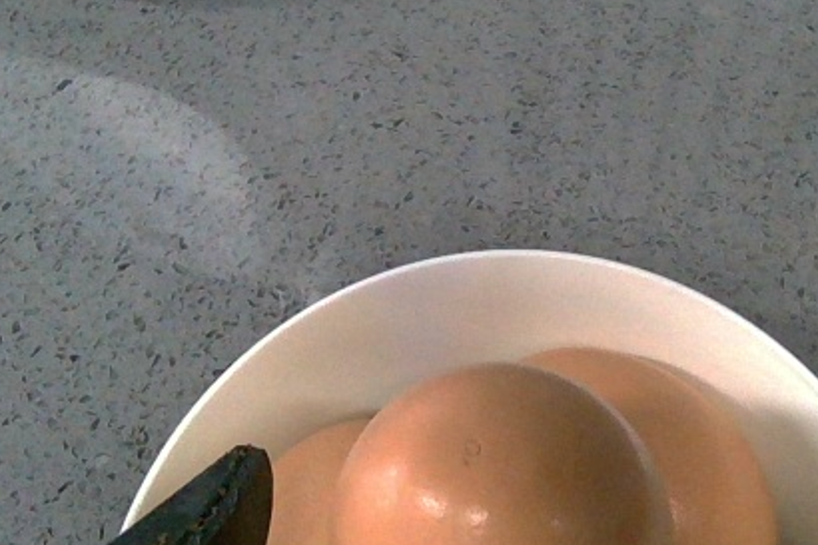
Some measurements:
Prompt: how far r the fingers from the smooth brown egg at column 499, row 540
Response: 2.0 centimeters.

